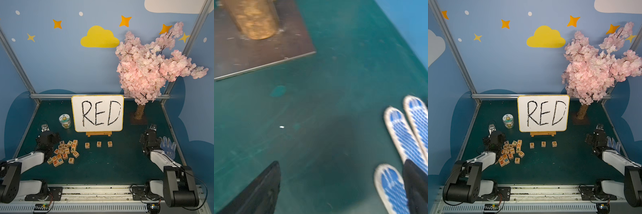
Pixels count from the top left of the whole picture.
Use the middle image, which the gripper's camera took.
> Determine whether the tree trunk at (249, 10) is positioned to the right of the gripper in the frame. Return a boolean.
False
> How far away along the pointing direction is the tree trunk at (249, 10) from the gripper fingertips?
Around 15.2 centimetres.
